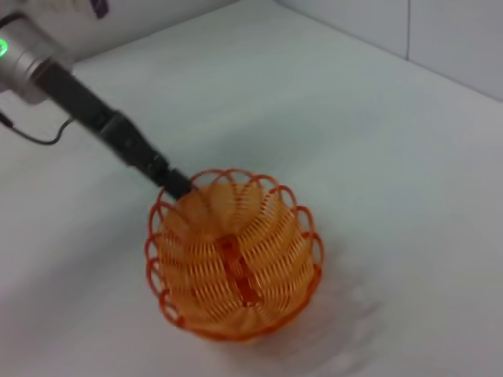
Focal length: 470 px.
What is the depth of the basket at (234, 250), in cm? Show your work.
Actual size ~ 14.4 cm
Edge pixels: (145, 254), (323, 254)
Apparent size = 323 - 145 = 178 px
Depth = focal length * actual size / apparent size = 470 * 14.4 / 178 = 38.0 cm
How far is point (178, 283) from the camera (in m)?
0.34
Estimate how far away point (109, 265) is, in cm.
40.4
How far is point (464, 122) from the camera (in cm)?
45.7
